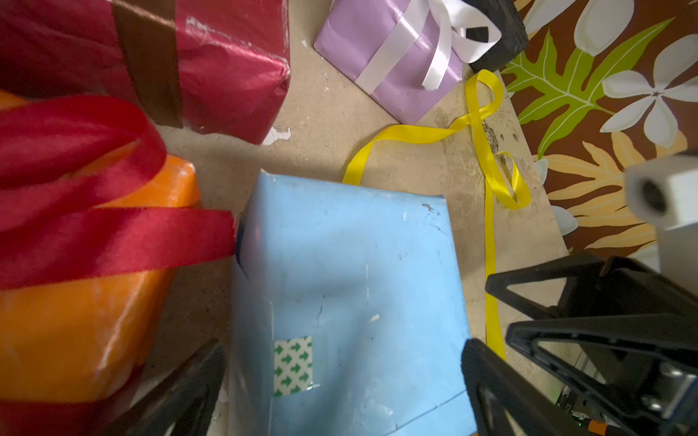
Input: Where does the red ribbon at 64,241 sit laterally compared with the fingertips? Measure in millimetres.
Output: left 79 millimetres
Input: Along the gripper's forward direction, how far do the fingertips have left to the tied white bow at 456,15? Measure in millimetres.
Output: around 226 millimetres
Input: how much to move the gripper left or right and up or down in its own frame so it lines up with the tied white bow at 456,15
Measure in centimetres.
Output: right 10.4 centimetres and up 14.3 centimetres
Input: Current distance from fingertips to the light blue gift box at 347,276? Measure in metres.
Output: around 0.032 metres
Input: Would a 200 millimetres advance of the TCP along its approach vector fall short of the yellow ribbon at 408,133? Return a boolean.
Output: true
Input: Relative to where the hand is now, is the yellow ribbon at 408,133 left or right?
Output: right
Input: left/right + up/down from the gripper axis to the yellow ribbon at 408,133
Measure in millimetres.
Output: right 73 millimetres and up 38 millimetres
